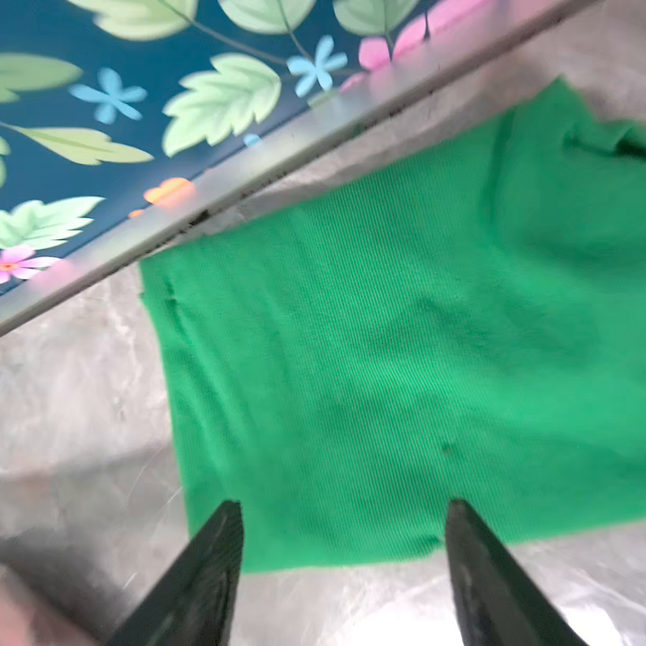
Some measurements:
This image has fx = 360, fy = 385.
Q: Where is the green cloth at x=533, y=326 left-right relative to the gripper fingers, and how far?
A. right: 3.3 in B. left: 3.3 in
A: A.
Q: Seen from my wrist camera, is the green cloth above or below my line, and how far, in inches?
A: up: 0.7 in
